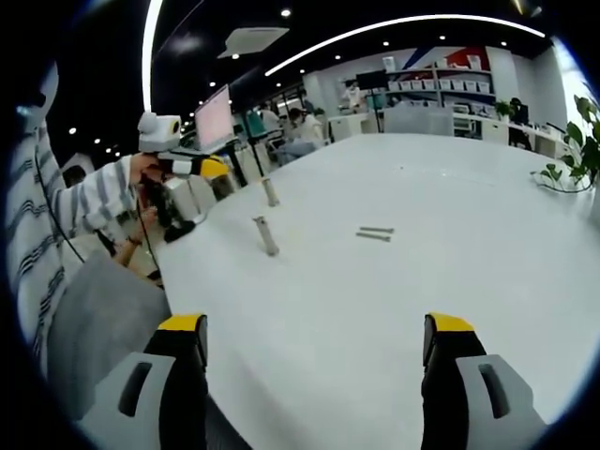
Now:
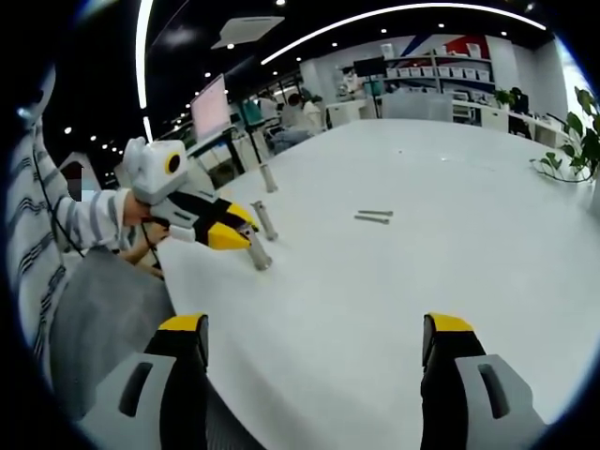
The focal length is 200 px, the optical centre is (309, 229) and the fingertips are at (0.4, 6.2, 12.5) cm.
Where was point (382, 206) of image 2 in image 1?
[383, 224]
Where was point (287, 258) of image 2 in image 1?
[288, 271]
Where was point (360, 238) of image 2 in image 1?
[361, 253]
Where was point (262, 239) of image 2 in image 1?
[263, 254]
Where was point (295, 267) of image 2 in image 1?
[296, 281]
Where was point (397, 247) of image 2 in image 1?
[397, 263]
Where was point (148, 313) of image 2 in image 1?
[147, 319]
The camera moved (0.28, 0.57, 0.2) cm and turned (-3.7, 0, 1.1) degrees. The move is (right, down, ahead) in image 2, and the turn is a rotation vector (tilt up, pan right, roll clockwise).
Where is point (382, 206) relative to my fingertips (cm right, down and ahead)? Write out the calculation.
Match in image 1: (383, 224)
Lens distortion: small
Corrected for the turn = (383, 224) rotated by (3.7, 0, -1.1) degrees = (383, 210)
Shift in y = 210 - 206 = 4 px, too small to triangulate
Depth by eye ≈ 29.4 cm
Right of the camera ≈ 11.2 cm
Down from the camera ≈ -3.6 cm
Offset = (right, down, depth) - fingertips = (11.2, -3.6, 29.4) - (0.4, 6.2, 12.5) = (10.8, -9.8, 16.9) cm
Would the fingertips close on that exact spot? no
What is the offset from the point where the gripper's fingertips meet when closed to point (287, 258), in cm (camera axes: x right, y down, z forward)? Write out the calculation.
Match in image 1: (288, 271)
Lens distortion: small
Corrected for the turn = (288, 271) rotated by (3.7, 0, -1.1) degrees = (289, 258)
Shift in x = 289 - 287 = 2 px, too small to triangulate
Depth by eye ≈ 26.0 cm
Right of the camera = (x - centre x) * depth / focal length = (287 - 309) * 26.0 / 200 = -2.9 cm
Down from the camera = (y - centre y) * depth / focal length = (258 - 229) * 26.0 / 200 = 3.8 cm
Offset = (right, down, depth) - fingertips = (-2.9, 3.8, 26.0) - (0.4, 6.2, 12.5) = (-3.3, -2.4, 13.5) cm
Would the fingertips close on that exact spot? no
